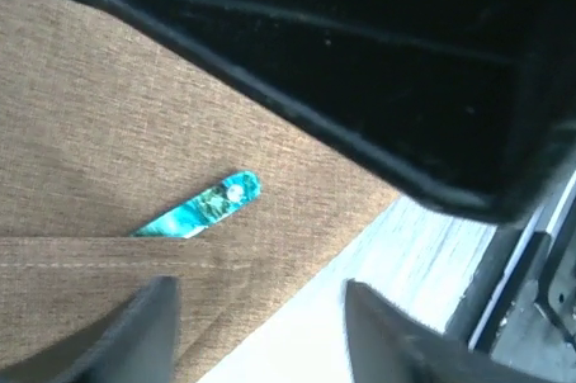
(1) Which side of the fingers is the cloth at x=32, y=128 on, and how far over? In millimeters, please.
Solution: My estimate is 72 mm left.
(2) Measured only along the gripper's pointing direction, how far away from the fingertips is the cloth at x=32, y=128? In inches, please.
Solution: Approx. 1.7 in.
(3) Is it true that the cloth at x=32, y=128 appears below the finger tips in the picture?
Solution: No.
